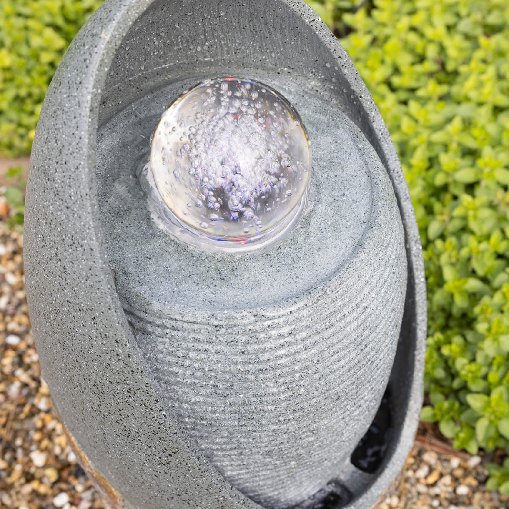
the clear glass sphere near (230, 160) distance to camera = 0.54 m.
the spot at (126, 61) distance to camera = 0.61 m.
the spot at (70, 255) distance to camera = 0.50 m.
the spot at (58, 164) distance to camera = 0.50 m.
the spot at (331, 67) distance to camera = 0.62 m.
